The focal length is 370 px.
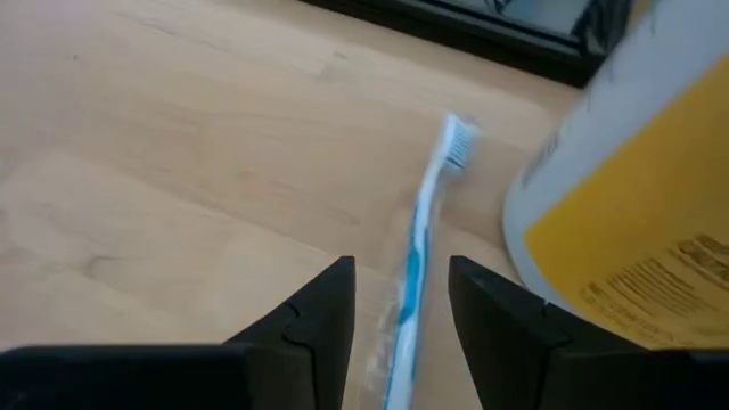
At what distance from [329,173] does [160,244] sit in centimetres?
8.7

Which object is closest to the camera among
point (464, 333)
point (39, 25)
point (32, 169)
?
point (464, 333)

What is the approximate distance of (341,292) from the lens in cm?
8.0

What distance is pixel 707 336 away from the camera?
10.5 centimetres

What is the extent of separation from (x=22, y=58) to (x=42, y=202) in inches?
4.25

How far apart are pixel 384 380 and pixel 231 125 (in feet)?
0.498

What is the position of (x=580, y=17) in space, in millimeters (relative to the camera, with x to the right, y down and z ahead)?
(142, -125, 241)

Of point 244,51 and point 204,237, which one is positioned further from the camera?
point 244,51

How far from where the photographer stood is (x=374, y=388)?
0.476ft

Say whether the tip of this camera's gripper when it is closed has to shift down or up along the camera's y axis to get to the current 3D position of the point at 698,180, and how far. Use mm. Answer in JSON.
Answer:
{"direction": "up", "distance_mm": 24}

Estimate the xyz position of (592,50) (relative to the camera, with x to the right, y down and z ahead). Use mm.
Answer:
(136, -94, 219)

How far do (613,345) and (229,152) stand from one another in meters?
0.184

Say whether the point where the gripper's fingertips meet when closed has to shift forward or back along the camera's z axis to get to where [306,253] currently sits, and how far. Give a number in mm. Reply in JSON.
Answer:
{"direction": "forward", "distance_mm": 62}

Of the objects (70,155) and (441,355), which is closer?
(441,355)

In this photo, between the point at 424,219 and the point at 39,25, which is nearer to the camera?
the point at 424,219

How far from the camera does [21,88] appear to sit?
0.673 ft

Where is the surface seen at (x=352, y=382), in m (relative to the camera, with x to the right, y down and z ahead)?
(-0.005, 0.070, 0.146)

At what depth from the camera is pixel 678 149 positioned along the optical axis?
0.270 feet

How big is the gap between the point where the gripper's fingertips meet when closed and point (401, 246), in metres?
0.067

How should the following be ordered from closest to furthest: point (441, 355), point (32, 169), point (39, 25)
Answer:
point (441, 355)
point (32, 169)
point (39, 25)

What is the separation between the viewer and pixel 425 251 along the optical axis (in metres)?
0.162

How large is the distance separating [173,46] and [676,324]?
0.924ft

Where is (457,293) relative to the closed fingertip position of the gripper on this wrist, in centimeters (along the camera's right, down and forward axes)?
(1.4, 0.5, -1.2)

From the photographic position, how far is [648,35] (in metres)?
0.091

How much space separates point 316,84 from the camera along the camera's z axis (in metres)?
0.223

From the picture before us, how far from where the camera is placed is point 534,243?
14.3 cm
